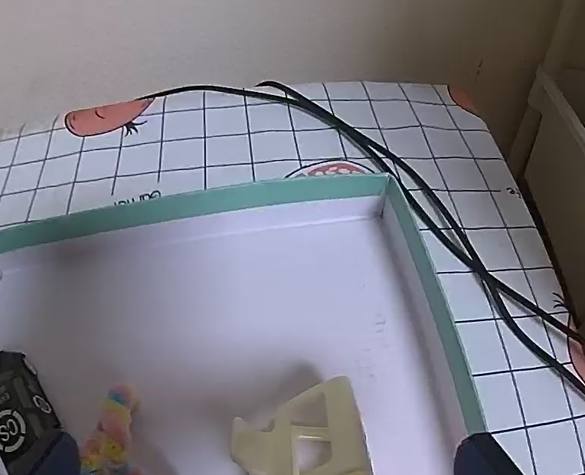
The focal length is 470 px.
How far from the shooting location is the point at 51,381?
0.18 meters

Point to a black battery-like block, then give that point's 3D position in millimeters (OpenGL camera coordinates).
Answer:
(14, 410), at (-113, -68, -159)

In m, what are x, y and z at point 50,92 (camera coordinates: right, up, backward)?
(-0.173, 0.110, -0.302)

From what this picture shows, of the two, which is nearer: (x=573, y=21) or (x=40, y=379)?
(x=40, y=379)

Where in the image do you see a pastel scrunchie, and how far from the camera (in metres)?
(127, 474), 0.155 metres

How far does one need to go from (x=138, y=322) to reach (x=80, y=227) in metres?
0.06

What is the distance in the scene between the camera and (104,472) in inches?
6.07

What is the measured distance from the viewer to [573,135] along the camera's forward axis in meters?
0.31

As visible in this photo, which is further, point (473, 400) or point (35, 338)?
point (35, 338)

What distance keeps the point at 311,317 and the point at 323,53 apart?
0.21m

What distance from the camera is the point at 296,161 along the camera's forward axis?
0.25m

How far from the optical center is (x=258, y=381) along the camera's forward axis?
0.18 metres

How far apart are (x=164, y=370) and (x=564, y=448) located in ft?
0.56

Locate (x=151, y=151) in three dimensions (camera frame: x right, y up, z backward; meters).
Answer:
(-0.078, 0.050, -0.256)

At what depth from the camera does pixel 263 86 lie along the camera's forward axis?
0.30m

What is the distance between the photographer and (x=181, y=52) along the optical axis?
32.1cm

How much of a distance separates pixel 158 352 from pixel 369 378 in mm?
86

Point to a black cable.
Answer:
(444,217)

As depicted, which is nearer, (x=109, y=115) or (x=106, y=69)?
(x=109, y=115)

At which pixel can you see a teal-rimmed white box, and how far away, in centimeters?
[437,294], 19.0 centimeters

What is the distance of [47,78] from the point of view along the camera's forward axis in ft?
1.03
